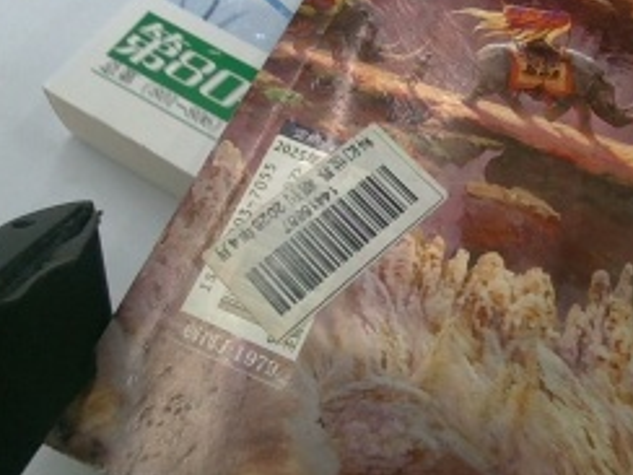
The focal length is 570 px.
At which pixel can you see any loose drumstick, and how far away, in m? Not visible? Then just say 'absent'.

absent

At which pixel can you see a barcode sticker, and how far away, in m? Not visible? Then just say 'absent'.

(x=325, y=232), 0.089 m

